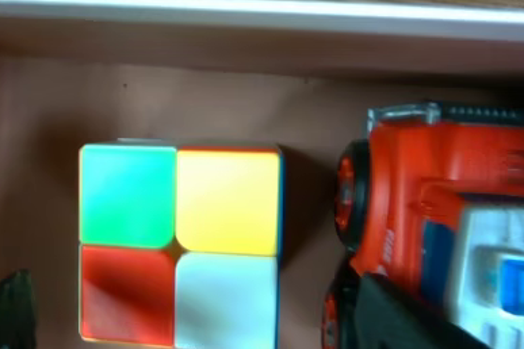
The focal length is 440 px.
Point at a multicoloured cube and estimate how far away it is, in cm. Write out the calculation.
Location: (182, 200)
Endpoints: (175, 347), (182, 145)
Span in the image = √((182 - 175)² + (347 - 145)²) = 202 px
Real span ≈ 4.8 cm
Depth = focal length · real span / span in the image = 440 · 4.8 / 202 = 10.5 cm
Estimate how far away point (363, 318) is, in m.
0.091
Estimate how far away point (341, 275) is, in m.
0.137
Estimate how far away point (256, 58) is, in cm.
11.6
